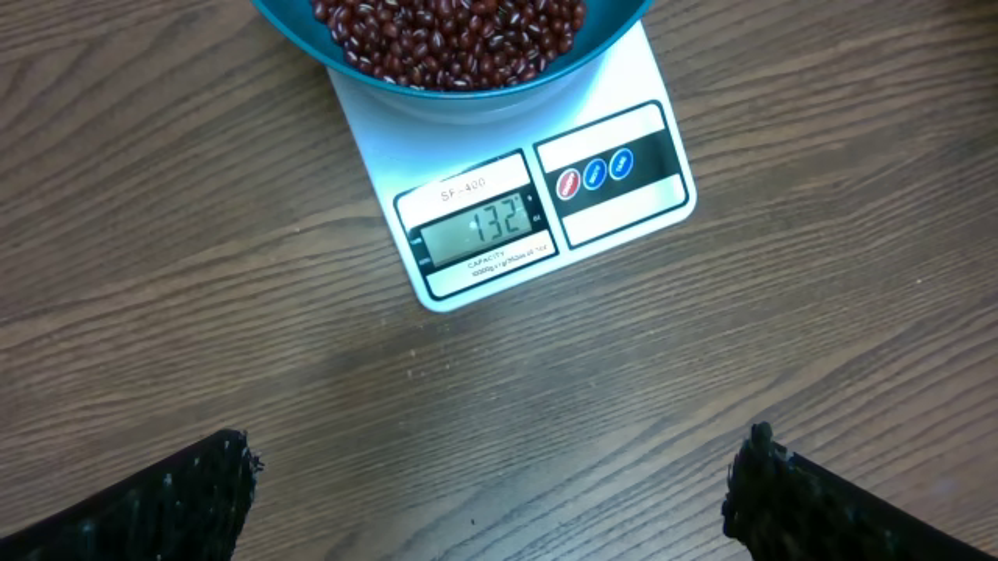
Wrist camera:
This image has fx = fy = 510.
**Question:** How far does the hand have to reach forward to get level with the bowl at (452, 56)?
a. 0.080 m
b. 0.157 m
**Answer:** b.

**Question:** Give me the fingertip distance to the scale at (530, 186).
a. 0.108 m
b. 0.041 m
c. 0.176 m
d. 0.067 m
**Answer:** c.

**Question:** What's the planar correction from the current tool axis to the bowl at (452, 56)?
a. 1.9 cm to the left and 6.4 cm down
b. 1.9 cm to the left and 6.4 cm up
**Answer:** b.

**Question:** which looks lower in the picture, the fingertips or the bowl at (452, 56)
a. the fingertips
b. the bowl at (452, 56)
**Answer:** a.

